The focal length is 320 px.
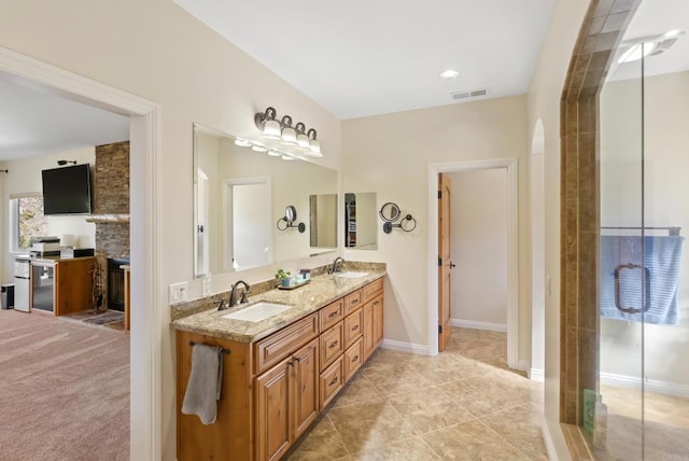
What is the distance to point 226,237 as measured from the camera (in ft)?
7.82

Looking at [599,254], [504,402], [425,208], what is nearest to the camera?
[599,254]

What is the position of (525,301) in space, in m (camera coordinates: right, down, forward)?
(1.79, 0.70, 3.20)

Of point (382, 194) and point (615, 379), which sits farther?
point (382, 194)

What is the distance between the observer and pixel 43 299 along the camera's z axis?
527cm

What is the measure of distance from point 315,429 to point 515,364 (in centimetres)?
214

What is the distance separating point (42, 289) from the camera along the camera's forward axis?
5.30 meters

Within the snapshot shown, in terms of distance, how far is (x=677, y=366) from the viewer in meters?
1.73

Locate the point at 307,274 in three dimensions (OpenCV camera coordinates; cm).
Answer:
(-35, 41, 304)

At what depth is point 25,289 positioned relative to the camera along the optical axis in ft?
17.6

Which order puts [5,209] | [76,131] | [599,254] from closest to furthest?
1. [599,254]
2. [76,131]
3. [5,209]

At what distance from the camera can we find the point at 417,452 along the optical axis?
206 centimetres

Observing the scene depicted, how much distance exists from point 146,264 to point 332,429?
65.5 inches

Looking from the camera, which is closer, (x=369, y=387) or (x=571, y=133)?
(x=571, y=133)

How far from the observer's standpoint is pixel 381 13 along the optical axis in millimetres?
2027

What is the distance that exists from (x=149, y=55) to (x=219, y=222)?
1073 millimetres

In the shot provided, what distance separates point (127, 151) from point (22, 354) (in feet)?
9.69

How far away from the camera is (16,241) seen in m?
6.36

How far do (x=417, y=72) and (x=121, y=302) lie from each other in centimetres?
542

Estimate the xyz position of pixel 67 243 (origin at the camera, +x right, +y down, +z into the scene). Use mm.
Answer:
(-4986, 242, 5824)

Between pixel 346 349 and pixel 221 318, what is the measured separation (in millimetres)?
1212

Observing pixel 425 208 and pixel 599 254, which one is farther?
pixel 425 208

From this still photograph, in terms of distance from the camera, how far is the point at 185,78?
1.97 metres
